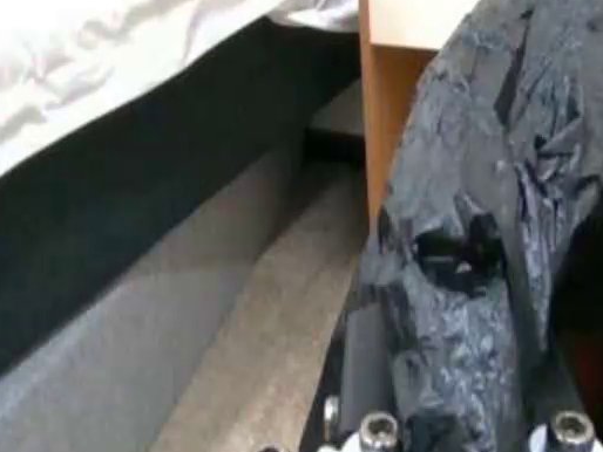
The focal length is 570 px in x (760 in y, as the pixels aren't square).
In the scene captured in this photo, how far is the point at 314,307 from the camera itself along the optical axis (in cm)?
84.3

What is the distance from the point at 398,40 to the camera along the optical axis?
66.8cm

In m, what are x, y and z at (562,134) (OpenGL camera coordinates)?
(0.058, 0.016, -0.123)

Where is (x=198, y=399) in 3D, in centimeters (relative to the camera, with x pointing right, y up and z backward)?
(-12.5, -16.3, -72.4)

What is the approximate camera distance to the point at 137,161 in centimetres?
54.0

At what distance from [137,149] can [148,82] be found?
0.06 metres

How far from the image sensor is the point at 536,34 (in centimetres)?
13.4

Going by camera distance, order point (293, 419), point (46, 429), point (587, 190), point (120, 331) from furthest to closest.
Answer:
point (293, 419), point (120, 331), point (46, 429), point (587, 190)

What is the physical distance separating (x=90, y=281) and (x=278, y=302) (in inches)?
15.04

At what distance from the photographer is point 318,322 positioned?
2.662ft

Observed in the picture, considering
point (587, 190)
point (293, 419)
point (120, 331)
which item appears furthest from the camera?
point (293, 419)

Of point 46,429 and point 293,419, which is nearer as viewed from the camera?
point 46,429

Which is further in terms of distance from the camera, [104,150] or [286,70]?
[286,70]

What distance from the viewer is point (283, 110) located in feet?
2.44

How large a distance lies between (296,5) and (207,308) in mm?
306

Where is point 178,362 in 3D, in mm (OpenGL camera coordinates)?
(-143, -122, -698)

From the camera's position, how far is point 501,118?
125 mm

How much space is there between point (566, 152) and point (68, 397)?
1.570 ft

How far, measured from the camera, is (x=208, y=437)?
0.68m

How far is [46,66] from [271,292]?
50.6cm

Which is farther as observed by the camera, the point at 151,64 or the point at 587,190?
the point at 151,64

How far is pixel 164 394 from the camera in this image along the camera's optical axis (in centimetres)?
66.9

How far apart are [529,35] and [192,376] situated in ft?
2.23
